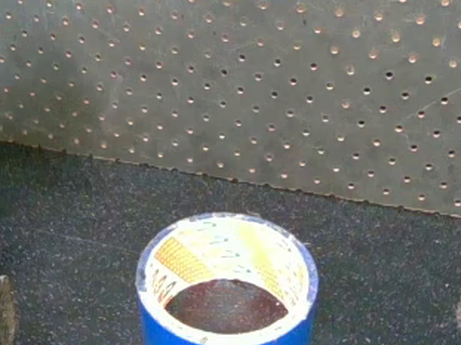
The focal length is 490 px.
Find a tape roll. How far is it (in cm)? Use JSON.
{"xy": [215, 246], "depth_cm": 27.6}
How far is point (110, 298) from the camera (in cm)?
29.0
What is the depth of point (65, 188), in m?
0.382
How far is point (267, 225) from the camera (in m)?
0.263
